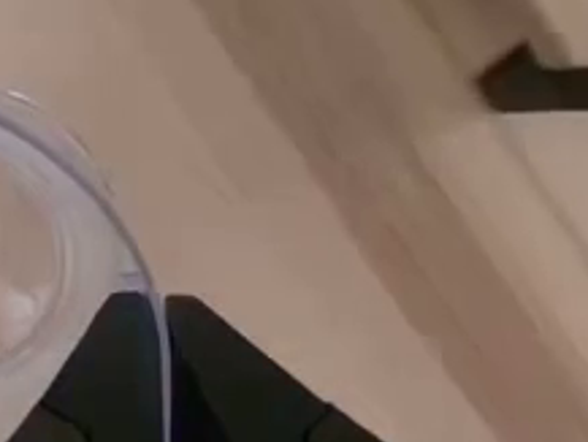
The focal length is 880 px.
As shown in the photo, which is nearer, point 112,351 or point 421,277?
point 112,351

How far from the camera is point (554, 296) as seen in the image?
267 millimetres

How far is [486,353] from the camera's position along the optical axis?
26.3 centimetres

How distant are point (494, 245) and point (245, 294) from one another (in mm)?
70

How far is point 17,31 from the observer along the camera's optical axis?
0.22m

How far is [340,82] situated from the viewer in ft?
0.81

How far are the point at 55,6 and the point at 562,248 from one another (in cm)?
15.4

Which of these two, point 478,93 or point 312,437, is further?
point 478,93

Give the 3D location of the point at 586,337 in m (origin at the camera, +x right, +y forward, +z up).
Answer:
(0.078, 0.270, -0.032)

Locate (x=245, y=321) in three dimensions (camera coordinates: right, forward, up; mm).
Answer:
(-14, 245, -27)

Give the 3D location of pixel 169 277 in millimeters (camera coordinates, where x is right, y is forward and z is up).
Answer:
(-34, 238, -15)

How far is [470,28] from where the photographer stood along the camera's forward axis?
0.831 feet

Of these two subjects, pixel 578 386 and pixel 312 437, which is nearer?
pixel 312 437

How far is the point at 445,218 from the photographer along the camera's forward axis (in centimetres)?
25.7

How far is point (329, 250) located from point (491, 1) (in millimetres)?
81

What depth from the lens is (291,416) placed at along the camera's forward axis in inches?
3.00

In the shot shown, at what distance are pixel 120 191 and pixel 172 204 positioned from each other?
0.01 m

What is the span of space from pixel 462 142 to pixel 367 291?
0.05 m

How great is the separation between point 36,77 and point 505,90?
12.3 cm

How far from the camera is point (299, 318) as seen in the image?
9.78 inches

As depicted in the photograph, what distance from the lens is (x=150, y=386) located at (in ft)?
0.26
